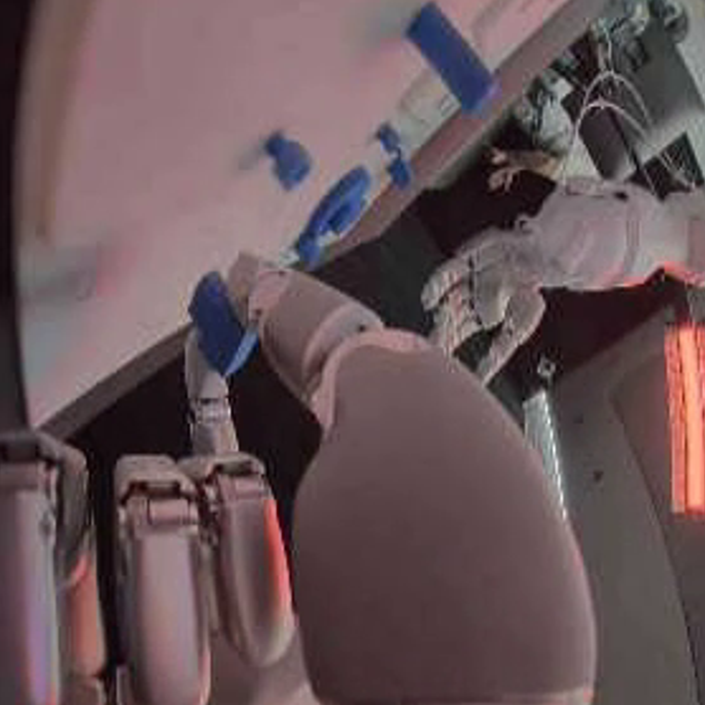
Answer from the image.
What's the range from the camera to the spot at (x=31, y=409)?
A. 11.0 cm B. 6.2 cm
A.

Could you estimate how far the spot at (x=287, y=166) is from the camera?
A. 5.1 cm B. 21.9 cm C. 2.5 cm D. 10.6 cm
D.

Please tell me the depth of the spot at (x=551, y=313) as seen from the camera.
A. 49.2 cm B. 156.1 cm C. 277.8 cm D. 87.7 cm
C.

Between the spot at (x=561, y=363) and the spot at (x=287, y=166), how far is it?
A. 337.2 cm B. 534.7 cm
A.

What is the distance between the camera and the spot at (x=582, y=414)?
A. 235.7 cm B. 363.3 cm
A.

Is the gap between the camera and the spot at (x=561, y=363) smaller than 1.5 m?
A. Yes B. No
B.

